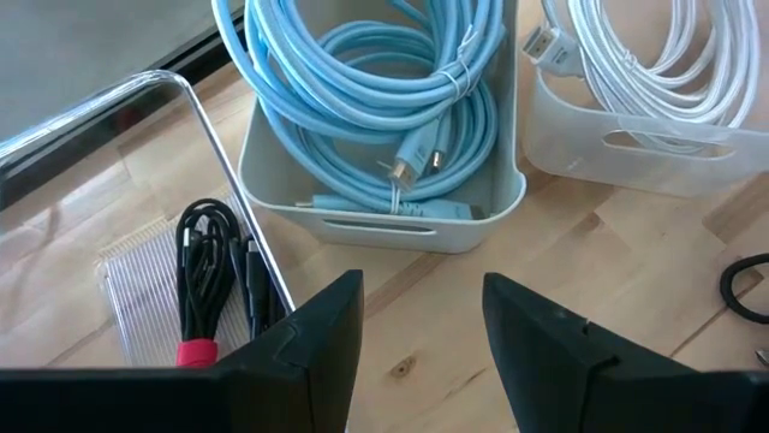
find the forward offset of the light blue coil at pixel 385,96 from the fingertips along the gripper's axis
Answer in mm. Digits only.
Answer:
103
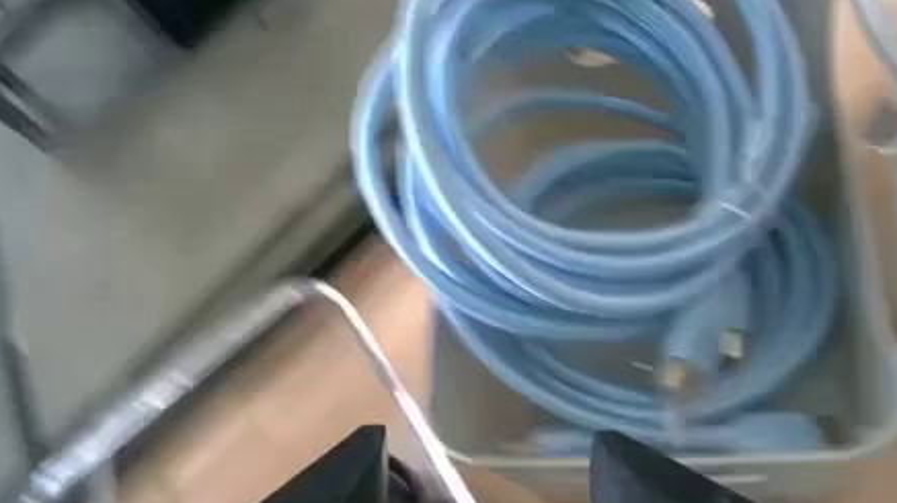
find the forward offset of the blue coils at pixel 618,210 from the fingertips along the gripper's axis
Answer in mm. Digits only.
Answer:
183
